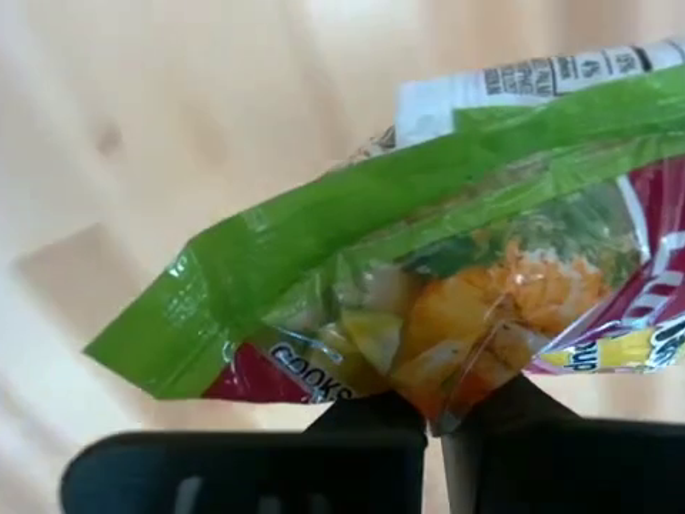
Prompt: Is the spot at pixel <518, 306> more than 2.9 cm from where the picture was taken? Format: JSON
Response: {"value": true}

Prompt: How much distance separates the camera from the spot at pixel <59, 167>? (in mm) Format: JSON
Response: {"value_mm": 167}

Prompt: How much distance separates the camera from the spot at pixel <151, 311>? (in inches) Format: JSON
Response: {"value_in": 3.1}

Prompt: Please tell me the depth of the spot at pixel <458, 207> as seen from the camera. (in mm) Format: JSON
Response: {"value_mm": 73}

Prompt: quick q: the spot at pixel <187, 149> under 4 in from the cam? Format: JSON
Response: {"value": false}

